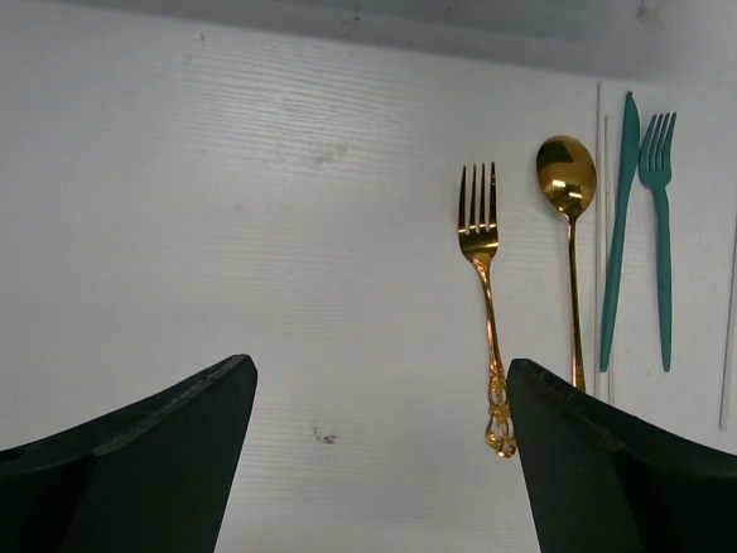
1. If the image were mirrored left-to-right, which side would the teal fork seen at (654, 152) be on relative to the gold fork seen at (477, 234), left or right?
Left
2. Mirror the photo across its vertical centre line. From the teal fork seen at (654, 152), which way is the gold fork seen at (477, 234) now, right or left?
Right
